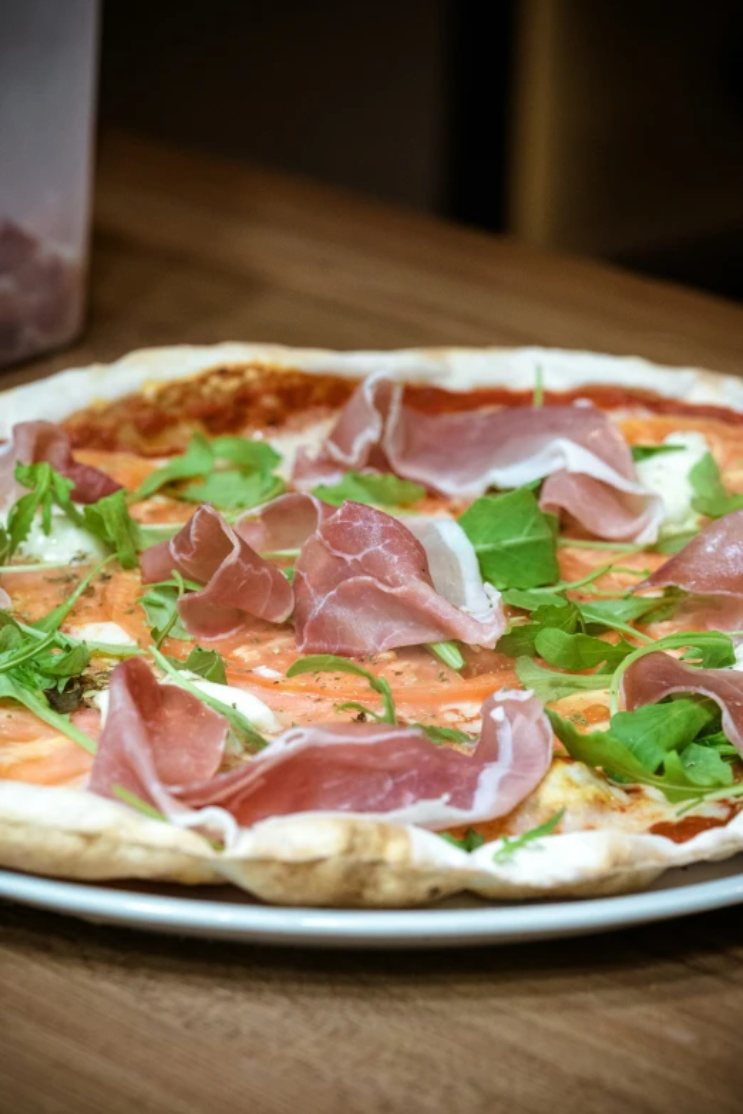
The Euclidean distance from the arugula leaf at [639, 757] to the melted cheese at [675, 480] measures 25.1 centimetres.
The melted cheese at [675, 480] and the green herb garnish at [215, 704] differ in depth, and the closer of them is the green herb garnish.
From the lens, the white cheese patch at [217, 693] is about 77.7 centimetres away.
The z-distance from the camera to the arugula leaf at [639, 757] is 74.6 centimetres.
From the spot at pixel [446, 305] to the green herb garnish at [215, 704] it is 56.6 centimetres.
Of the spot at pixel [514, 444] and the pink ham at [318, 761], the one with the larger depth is the spot at pixel [514, 444].
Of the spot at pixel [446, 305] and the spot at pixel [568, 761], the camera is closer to the spot at pixel [568, 761].
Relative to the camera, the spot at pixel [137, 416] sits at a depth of 101.8 centimetres.
